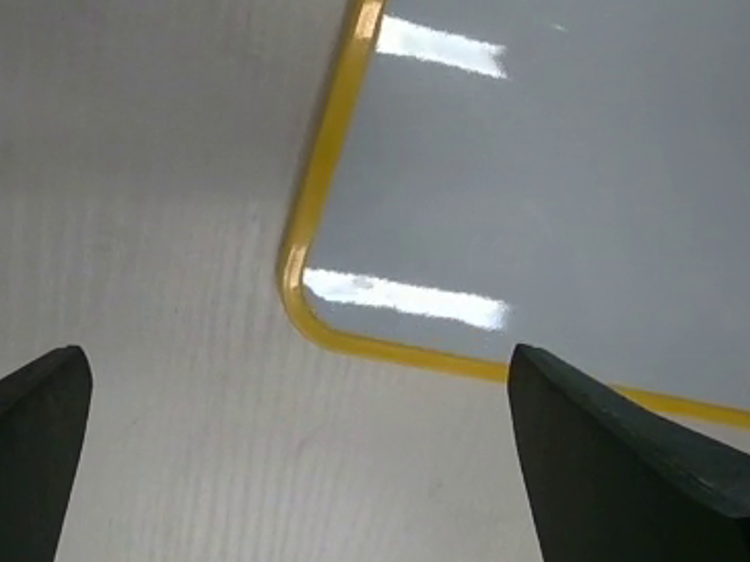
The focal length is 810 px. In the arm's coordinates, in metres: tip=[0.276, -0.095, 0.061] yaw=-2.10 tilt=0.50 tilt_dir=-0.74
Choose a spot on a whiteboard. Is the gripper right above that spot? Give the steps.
Whiteboard: pixel (641, 116)
Going straight down, the gripper lands at: (274, 257)
Error right in the image ≈ 0.090 m
Error up in the image ≈ 0.033 m
Image right, in the arm's axes = (cos(yaw), sin(yaw)) = (cos(-2.10), sin(-2.10)) = (-0.505, -0.863)
Image up, in the arm's axes = (-sin(yaw), cos(yaw)) = (0.863, -0.505)
Move = error right * image right + error up * image up = 0.090 * (-0.505, -0.863) + 0.033 * (0.863, -0.505) = (-0.017, -0.094) m
Target = tip + move = (0.276, -0.095) + (-0.017, -0.094) = (0.259, -0.189) m
Length of the move = sqrt((-0.017)^2 + (-0.094)^2) = 0.096 m
Lined up (within 0.02 m)? 0.096 >= 0.02, so no
